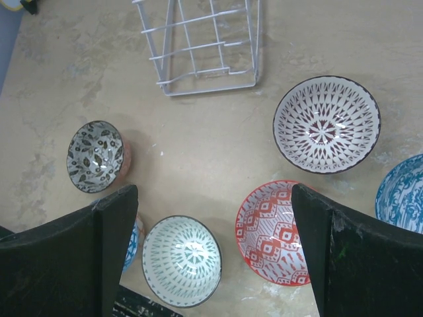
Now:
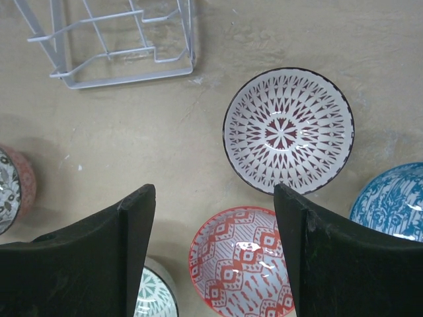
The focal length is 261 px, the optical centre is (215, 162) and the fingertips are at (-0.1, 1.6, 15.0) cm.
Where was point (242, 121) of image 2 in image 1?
[290, 119]
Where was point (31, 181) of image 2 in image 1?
[128, 160]
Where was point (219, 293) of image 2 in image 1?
[258, 258]
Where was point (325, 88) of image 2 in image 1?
[357, 92]
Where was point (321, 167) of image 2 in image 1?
[353, 155]
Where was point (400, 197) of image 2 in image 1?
out of view
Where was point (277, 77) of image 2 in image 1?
[319, 84]
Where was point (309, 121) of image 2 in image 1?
[346, 123]
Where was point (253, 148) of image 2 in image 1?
[297, 141]
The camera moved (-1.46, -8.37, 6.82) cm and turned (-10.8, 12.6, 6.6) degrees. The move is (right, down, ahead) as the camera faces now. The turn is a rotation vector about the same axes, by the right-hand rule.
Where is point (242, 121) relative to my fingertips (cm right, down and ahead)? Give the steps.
In image 1: (290, 119)
Lens distortion: small
Without the rotation = (290, 119) rotated by (10.8, -12.6, -6.6) degrees = (225, 63)
Shift in y = 63 − 121 = -58 px
Pixels from centre = 63 − 162 = -99 px
Depth = (focal length × move down − pixels from centre × move ahead) / shift = (261 × (-8.37) − (-99) × 6.82) / (-58) = (-2184.57 − (-675.18)) / (-58) = -1509.39 / (-58) = 26.0 cm
Right of the camera = (x − centre x) × depth / focal length = (242 − 215) × 26.0 / 261 = 2.7 cm
Down from the camera = (y − centre y) × depth / focal length = (121 − 162) × 26.0 / 261 = -4.1 cm
Offset = (right, down, depth) − fingertips = (2.7, -4.1, 26.0) − (-0.1, 1.6, 15.0) = (2.8, -5.7, 11.0) cm
Would closing now pinch that exact spot? no
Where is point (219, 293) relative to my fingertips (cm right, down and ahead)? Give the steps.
In image 1: (258, 258)
Lens distortion: small
Without the rotation = (258, 258) rotated by (10.8, -12.6, -6.6) degrees = (207, 202)
Shift in y = 202 − 293 = -91 px
Pixels from centre = 202 − 162 = 40 px
Depth = (focal length × move down − pixels from centre × move ahead) / shift = (261 × (-8.37) − 40 × 6.82) / (-91) = (-2184.57 − 272.8) / (-91) = -2457.37 / (-91) = 27.0 cm
Right of the camera ≈ 0.4 cm
Down from the camera ≈ 13.8 cm
Offset = (right, down, depth) − fingertips = (0.4, 13.8, 27.0) − (-0.1, 1.6, 15.0) = (0.5, 12.2, 12.0) cm
Would closing now pinch that exact spot? no
